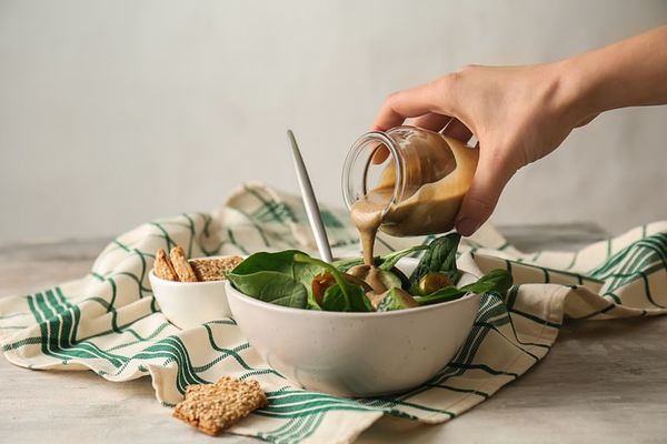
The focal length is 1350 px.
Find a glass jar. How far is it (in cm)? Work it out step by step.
Location: (410, 178)
Edges: (344, 168), (469, 187)
Size in the image = √((469 − 344)² + (187 − 168)²) = 126 px
True size ≈ 8.3 cm
Distance = focal length × true size / size in the image = 1350 × 8.3 / 126 = 88.9 cm
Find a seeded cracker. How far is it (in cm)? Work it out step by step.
Location: (219, 404)
Edges: (173, 415), (264, 393)
Size in the image = √((264 − 173)² + (415 − 393)²) = 94 px
True size ≈ 5.6 cm
Distance = focal length × true size / size in the image = 1350 × 5.6 / 94 = 80.4 cm
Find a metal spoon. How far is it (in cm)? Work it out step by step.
Location: (310, 202)
Edges: (289, 130), (328, 261)
Size in the image = √((328 − 289)² + (261 − 130)²) = 137 px
True size ≈ 9.8 cm
Distance = focal length × true size / size in the image = 1350 × 9.8 / 137 = 96.6 cm
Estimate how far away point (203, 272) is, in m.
1.010
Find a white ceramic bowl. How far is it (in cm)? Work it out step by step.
Location: (357, 341)
Edges: (250, 341), (466, 336)
Size in the image = √((466 − 250)² + (341 − 336)²) = 216 px
True size ≈ 12.9 cm
Distance = focal length × true size / size in the image = 1350 × 12.9 / 216 = 80.6 cm
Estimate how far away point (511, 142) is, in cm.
88.8
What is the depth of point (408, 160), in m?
0.867
